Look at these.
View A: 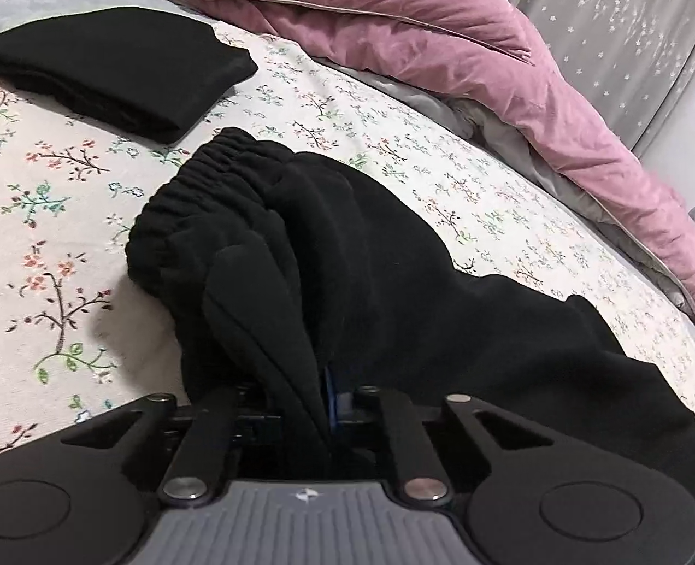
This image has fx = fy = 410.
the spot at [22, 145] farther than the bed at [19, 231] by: 3.6 cm
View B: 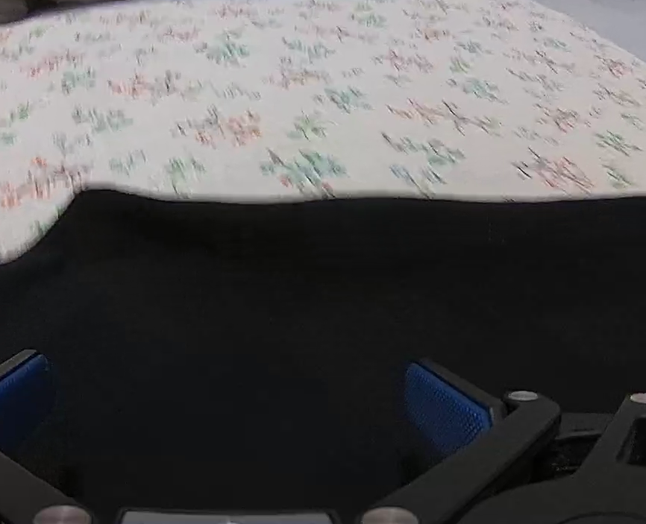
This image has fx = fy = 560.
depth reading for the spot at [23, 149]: 31.1 cm
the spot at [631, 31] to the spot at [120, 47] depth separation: 21.8 cm
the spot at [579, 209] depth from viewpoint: 28.2 cm
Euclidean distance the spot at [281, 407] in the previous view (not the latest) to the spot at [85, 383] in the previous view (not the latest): 9.7 cm
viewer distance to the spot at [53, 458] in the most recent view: 15.2 cm
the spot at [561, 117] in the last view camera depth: 40.8 cm
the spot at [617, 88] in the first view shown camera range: 187.3 cm
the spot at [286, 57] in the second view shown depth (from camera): 44.5 cm
